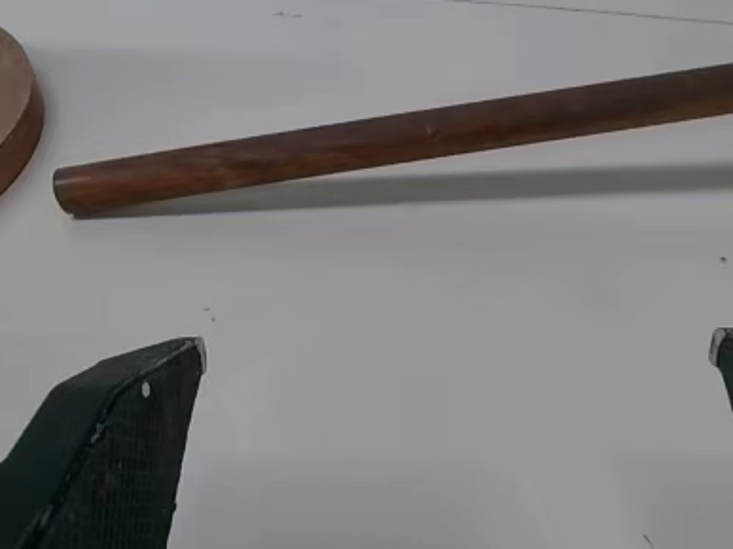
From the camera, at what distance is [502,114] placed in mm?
179

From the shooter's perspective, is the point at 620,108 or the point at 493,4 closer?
the point at 620,108

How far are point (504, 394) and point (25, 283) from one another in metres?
0.112

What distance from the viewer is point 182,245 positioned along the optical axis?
0.601ft

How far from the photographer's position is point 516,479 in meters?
0.134

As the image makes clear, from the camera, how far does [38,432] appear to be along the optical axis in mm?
71

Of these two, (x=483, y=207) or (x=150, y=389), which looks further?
(x=483, y=207)

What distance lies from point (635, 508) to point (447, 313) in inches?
2.27

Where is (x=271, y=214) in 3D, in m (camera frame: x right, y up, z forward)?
(-0.024, 0.015, 0.191)

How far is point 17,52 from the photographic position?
230mm

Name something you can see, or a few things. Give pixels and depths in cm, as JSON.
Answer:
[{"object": "pole", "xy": [508, 122], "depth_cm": 17.9}]

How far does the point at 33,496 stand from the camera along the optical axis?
63 mm

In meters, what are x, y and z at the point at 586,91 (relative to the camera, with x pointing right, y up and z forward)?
(0.053, 0.044, 0.179)

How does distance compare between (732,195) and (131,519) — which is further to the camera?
(732,195)

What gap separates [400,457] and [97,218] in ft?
0.341

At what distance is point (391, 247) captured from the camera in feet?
0.598

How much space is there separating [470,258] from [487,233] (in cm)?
1.0

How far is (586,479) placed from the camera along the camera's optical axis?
133 millimetres
